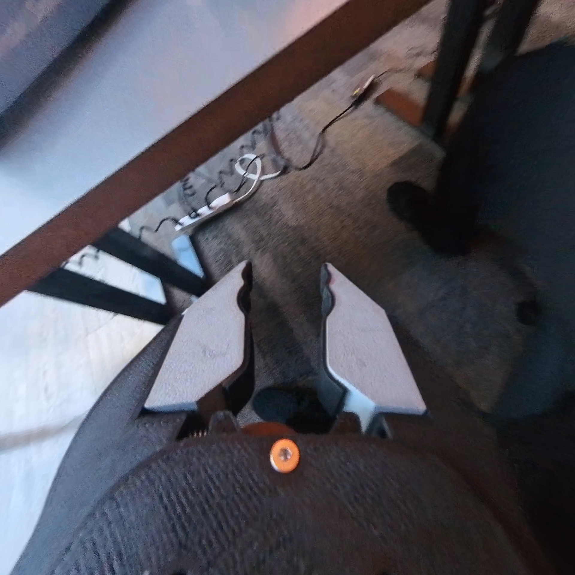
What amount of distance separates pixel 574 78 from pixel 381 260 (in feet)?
2.054

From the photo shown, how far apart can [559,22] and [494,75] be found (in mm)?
1267

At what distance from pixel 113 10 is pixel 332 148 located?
34.22 inches

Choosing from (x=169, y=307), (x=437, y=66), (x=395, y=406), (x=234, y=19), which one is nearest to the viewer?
(x=395, y=406)

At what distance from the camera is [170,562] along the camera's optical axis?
38mm

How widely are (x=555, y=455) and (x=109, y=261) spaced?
147.9 centimetres

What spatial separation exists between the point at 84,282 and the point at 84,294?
29 millimetres

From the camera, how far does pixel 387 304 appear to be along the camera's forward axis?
2.439ft

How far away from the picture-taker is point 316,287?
825 millimetres

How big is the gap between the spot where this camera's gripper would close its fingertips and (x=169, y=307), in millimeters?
944

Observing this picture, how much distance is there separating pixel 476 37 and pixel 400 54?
600 mm

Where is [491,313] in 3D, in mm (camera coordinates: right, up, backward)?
(557, -70, -657)

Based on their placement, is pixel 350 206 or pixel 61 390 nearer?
pixel 350 206

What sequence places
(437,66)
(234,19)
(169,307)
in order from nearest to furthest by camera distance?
(234,19) < (437,66) < (169,307)

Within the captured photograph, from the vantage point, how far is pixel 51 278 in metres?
0.546

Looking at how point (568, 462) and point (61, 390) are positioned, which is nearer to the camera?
point (568, 462)

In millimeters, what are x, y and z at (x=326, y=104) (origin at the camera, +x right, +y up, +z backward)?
(176, 831, -1095)

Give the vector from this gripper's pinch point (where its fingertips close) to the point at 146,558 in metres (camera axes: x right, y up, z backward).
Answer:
(-0.022, -0.058, 0.114)

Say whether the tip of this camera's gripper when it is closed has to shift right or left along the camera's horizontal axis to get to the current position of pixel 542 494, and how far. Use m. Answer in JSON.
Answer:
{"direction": "right", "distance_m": 0.112}

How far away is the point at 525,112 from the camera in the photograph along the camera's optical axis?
206 millimetres

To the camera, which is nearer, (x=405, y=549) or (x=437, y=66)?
(x=405, y=549)

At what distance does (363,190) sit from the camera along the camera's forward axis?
0.896 m

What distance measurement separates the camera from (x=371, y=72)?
42.33 inches

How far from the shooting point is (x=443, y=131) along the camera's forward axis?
836 millimetres

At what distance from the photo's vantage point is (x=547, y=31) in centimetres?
88.1

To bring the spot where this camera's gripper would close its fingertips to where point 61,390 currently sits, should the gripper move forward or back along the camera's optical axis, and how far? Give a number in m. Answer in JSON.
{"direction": "forward", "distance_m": 0.845}

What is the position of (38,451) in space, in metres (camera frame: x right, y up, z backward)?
(-0.967, -0.635, -0.936)
